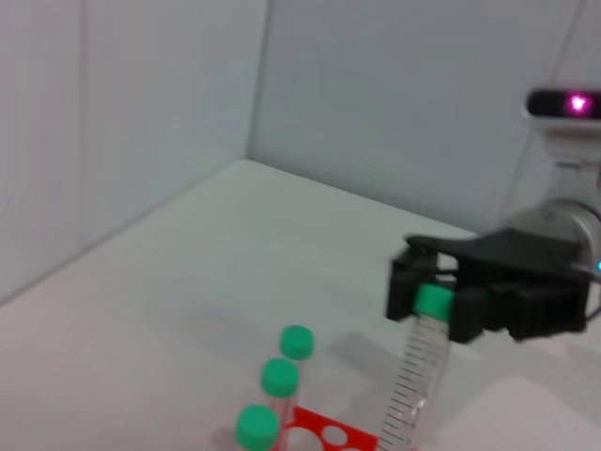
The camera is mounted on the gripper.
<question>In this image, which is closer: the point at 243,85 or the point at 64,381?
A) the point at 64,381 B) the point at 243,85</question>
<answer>A) the point at 64,381</answer>
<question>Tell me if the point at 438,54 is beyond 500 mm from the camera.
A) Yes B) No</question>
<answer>A) Yes</answer>
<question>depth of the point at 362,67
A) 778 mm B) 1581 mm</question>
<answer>A) 778 mm</answer>
